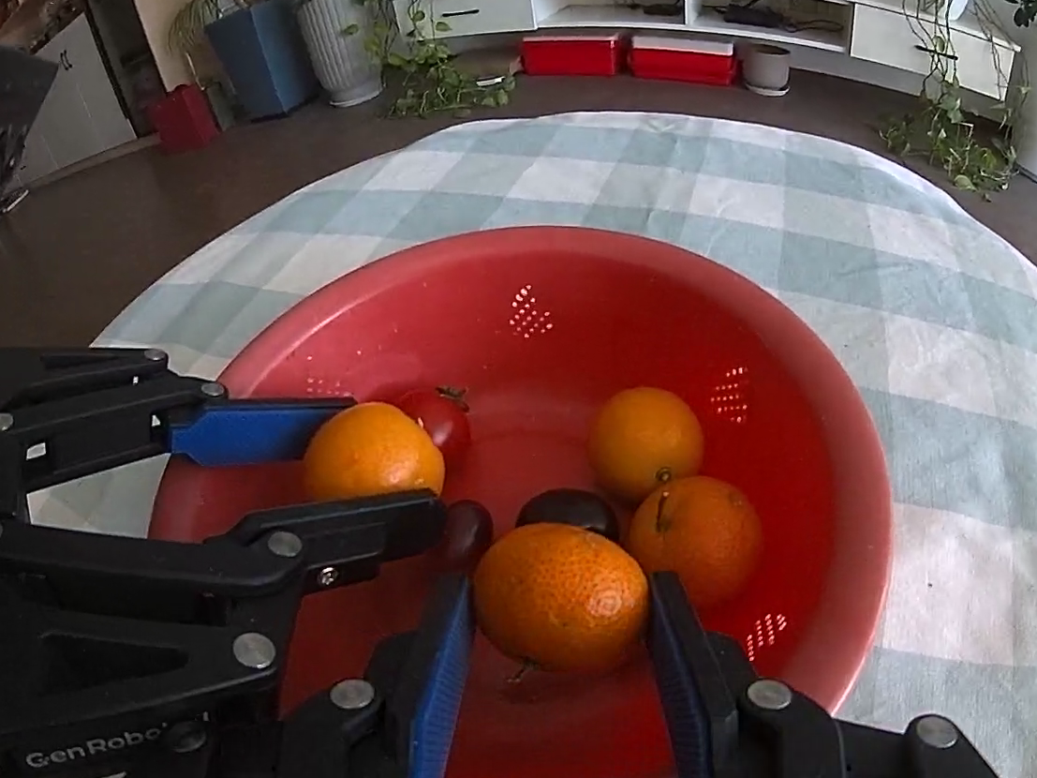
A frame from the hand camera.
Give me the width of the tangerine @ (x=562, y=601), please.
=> 3.4 cm
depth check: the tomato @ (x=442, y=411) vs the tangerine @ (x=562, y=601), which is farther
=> the tomato
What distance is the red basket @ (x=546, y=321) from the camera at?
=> 20.7 cm
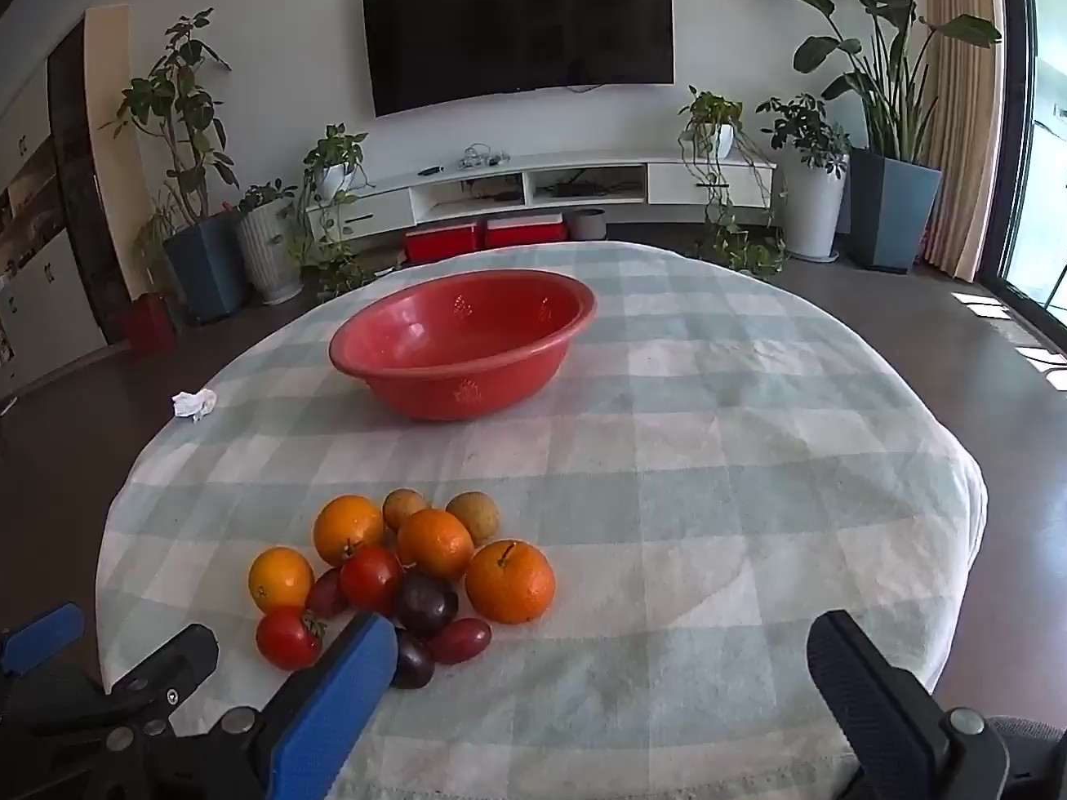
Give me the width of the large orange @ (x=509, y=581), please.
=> 3.9 cm
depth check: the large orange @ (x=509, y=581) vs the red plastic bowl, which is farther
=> the red plastic bowl
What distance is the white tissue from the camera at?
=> 35.7 cm
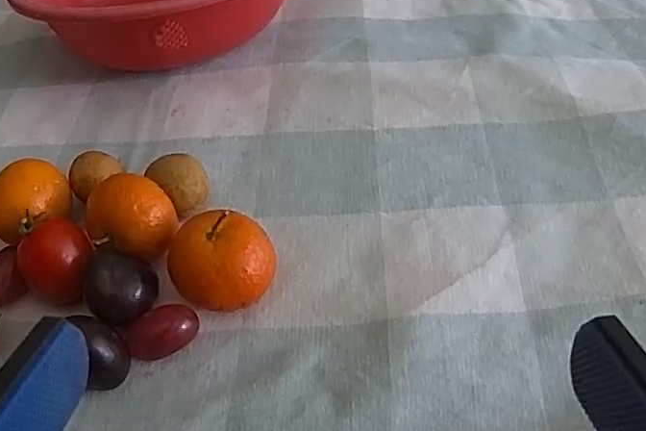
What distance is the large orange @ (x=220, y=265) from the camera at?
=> 19.8 cm
